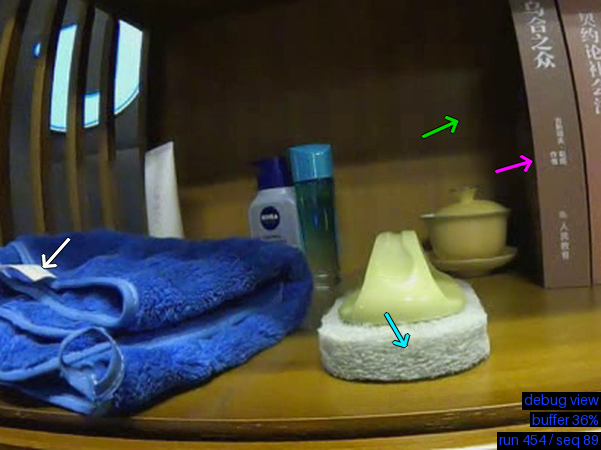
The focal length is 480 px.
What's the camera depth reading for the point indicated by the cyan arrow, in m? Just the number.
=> 0.165
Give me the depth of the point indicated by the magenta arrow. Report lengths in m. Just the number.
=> 0.319
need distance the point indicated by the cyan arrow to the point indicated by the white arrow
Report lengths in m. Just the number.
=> 0.221
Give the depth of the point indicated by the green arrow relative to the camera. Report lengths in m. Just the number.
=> 0.460
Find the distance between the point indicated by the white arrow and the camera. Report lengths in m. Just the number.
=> 0.264
